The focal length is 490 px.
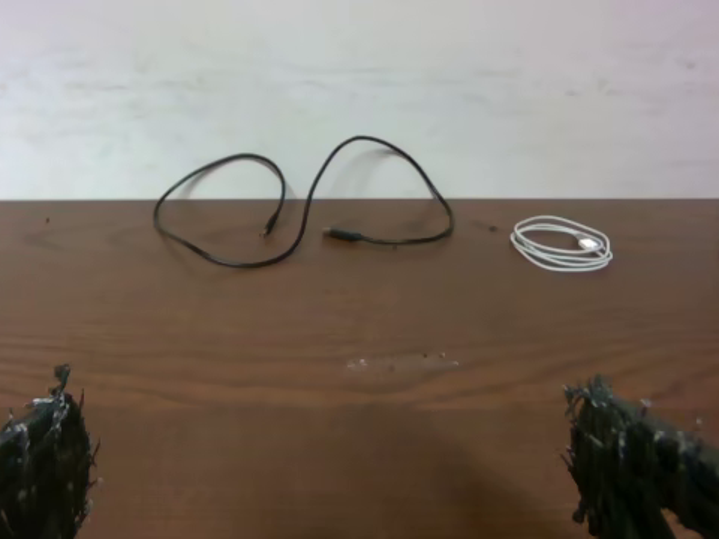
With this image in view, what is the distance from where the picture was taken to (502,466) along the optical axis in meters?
0.291

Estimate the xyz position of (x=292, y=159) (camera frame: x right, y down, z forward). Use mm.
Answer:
(-82, -134, 586)

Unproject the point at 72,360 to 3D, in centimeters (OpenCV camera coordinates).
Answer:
(-21.8, 6.9, 35.2)

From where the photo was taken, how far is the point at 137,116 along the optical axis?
54.7 centimetres

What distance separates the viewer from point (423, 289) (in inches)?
17.67

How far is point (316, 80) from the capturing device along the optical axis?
0.545 m

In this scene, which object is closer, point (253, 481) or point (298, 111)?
point (253, 481)

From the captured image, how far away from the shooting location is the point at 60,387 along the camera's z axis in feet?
1.030

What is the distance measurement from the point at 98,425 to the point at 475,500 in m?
0.236

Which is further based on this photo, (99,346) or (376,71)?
(376,71)

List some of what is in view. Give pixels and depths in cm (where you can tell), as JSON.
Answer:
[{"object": "white wall", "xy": [325, 90], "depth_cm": 55.1}, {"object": "black cable", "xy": [348, 237]}, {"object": "white coil", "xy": [563, 244], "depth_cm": 53.1}]

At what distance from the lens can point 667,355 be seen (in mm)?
381

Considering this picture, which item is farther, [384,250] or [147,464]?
[384,250]

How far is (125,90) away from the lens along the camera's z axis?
0.533 metres

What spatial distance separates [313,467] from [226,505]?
2.08 inches

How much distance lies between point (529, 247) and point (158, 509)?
1.374 feet

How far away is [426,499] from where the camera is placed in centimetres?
27.0

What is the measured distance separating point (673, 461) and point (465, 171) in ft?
1.849
